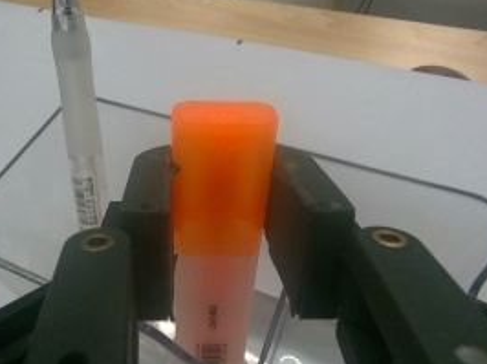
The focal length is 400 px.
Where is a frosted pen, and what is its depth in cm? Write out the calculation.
Location: (72, 52)
Endpoints: (61, 100), (94, 95)
Span in the image = √((94 - 61)² + (100 - 95)²) = 33 px
Actual span ≈ 1.0 cm
Distance = focal length · actual span / span in the image = 400 · 1.0 / 33 = 12.1 cm
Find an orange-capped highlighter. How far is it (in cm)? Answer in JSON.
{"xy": [222, 134], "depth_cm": 8.9}
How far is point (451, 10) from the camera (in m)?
1.562
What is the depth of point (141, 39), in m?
0.335
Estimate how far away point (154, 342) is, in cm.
7.7
